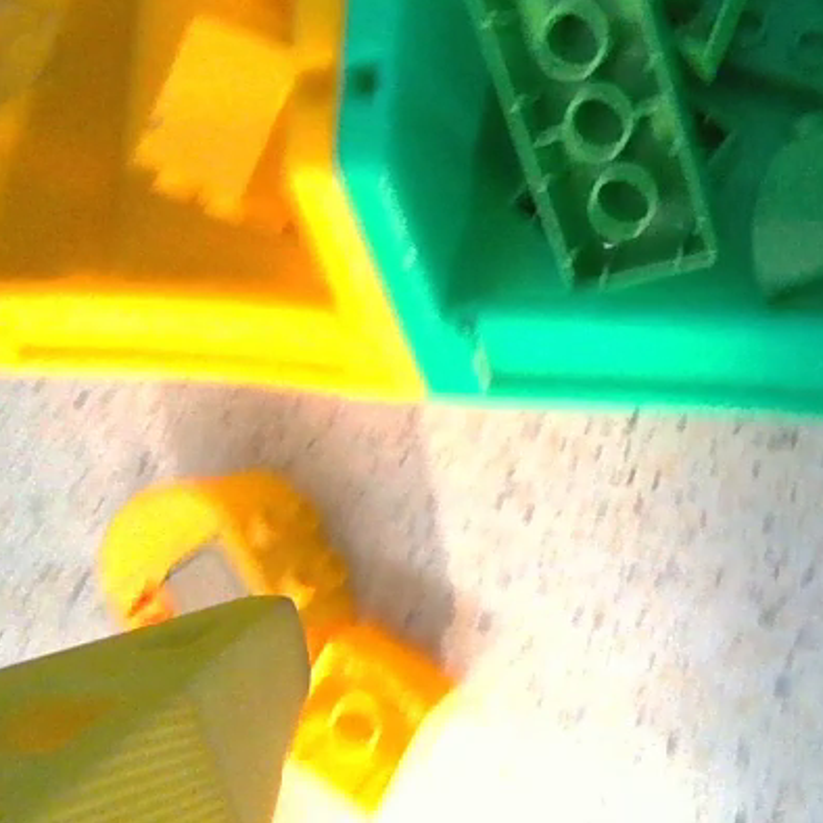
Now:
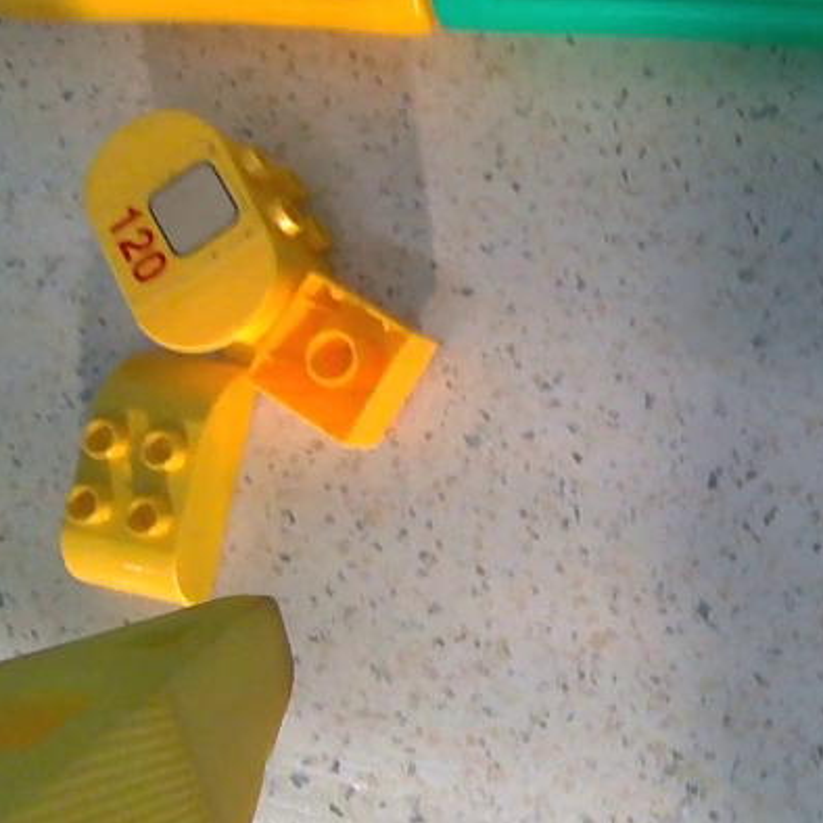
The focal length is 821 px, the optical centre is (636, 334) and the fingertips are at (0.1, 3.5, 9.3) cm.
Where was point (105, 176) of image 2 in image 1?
[121, 557]
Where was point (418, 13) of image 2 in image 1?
[411, 389]
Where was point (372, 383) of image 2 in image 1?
[394, 762]
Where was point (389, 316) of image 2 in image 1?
[409, 656]
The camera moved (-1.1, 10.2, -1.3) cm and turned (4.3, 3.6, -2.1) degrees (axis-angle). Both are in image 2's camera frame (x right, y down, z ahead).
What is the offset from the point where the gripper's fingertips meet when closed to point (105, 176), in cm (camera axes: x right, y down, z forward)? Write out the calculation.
Match in image 1: (121, 557)
Lens distortion: small
Corrected for the turn = (121, 557) rotated by (-4.3, -3.6, 2.1) degrees = (23, 615)
Parallax in y = 615 - 176 = 439 px
Pixels from centre = 615 - 334 = 281 px
Depth = (focal length · move down - pixels from centre · move ahead) / parallax = (821 · 10.2 - 281 · (-1.3)) / 439 = (8374.2 - (-365.3)) / 439 = 8739.5 / 439 = 19.9 cm
Right of the camera = (x - centre x) · depth / focal length = (105 - 636) · 19.9 / 821 = -12.9 cm
Down from the camera = (y - centre y) · depth / focal length = (176 - 334) · 19.9 / 821 = -3.8 cm
From the fingertips = (right, down, depth) - fingertips = (-12.9, -3.8, 19.9) - (0.1, 3.5, 9.3) = (-13.0, -7.3, 10.6) cm
Between the fingers? no
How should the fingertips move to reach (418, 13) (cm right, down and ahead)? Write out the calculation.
Match in image 1: (411, 389)
Lens distortion: small
Corrected for the turn = (411, 389) rotated by (-4.3, -3.6, 2.1) degrees = (349, 444)
Parallax in y = 444 - 13 = 431 px
Pixels from centre = 444 - 334 = 110 px
Depth = (focal length · move down - pixels from centre · move ahead) / parallax = (821 · 10.2 - 110 · (-1.3)) / 431 = (8374.2 - (-143)) / 431 = 8517.2 / 431 = 19.8 cm
Right of the camera = (x - centre x) · depth / focal length = (418 - 636) · 19.8 / 821 = -5.3 cm
Down from the camera = (y - centre y) · depth / focal length = (13 - 334) · 19.8 / 821 = -7.7 cm
From the fingertips = (right, down, depth) - fingertips = (-5.3, -7.7, 19.8) - (0.1, 3.5, 9.3) = (-5.4, -11.2, 10.5) cm
Between the fingers? no
